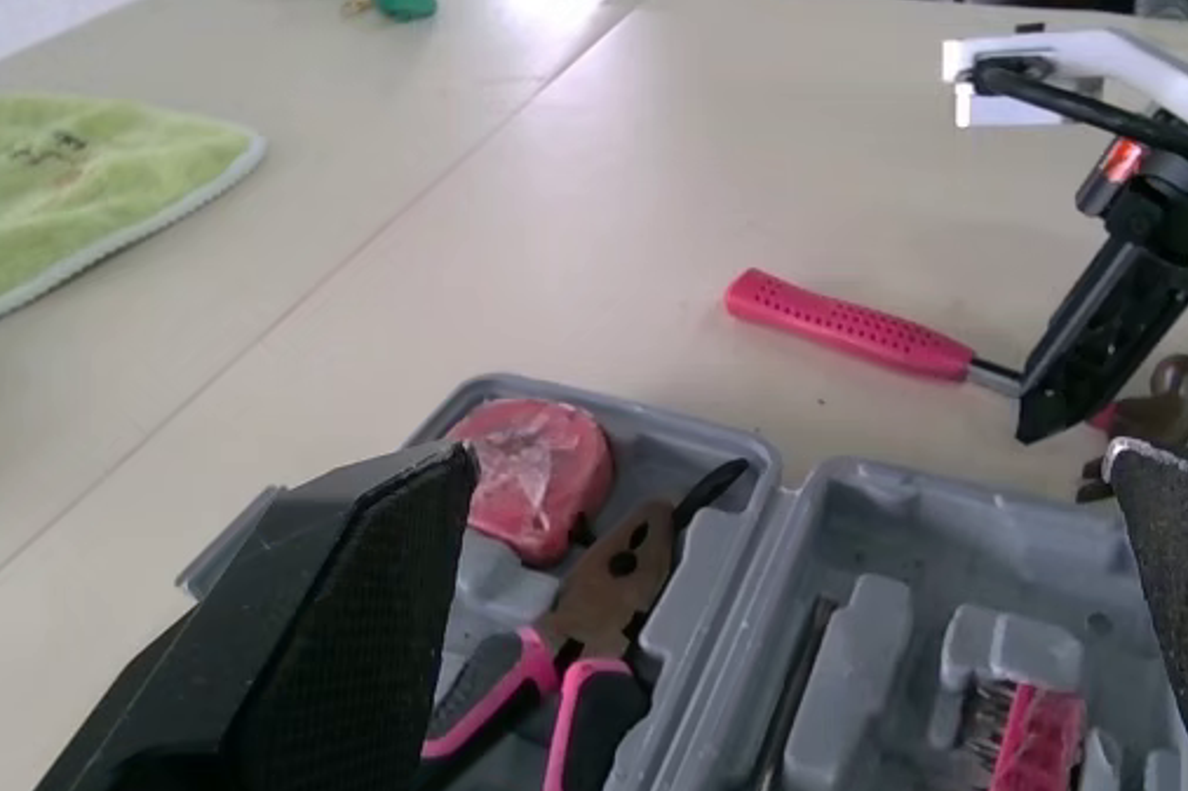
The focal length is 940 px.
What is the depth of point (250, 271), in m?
0.427
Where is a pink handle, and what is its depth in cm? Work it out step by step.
Location: (764, 299)
Edge pixels: (730, 288), (968, 367)
Size in the image = √((968 − 730)² + (367 − 288)²) = 251 px
True size ≈ 10.0 cm
Depth = focal length × true size / size in the image = 940 × 10.0 / 251 = 37.5 cm
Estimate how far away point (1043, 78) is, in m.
0.260
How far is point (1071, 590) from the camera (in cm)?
26.6
